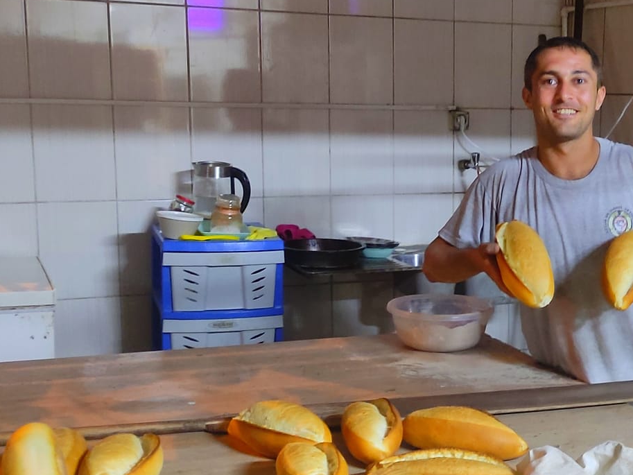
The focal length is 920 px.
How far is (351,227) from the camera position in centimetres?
415

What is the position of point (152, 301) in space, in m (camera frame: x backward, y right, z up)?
(-3.93, -0.66, -0.27)

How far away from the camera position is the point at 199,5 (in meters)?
3.86

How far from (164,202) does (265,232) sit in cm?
56

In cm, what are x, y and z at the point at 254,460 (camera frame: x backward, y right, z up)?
(-140, -9, -33)

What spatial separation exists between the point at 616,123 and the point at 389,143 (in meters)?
1.01

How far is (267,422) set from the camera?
1.39m

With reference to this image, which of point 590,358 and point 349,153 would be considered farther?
point 349,153

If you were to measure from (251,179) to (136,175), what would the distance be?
457mm

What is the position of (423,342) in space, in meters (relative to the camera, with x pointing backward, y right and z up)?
(-2.10, 0.25, -0.24)

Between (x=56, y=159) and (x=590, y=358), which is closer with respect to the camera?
(x=590, y=358)

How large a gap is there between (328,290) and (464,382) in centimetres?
225

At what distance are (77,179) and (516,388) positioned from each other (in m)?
2.49

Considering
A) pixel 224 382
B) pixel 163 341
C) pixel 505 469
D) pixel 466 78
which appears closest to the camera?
pixel 505 469

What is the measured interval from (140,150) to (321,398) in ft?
7.59

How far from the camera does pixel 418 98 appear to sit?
13.6 ft

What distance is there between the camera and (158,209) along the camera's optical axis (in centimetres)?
390

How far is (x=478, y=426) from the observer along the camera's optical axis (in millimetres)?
1325

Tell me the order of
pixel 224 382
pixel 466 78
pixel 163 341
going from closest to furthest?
pixel 224 382, pixel 163 341, pixel 466 78

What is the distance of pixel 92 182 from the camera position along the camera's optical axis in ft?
12.6

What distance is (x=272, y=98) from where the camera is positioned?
3978 mm

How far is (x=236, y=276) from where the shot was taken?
3.46m

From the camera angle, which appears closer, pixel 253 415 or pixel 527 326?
pixel 253 415
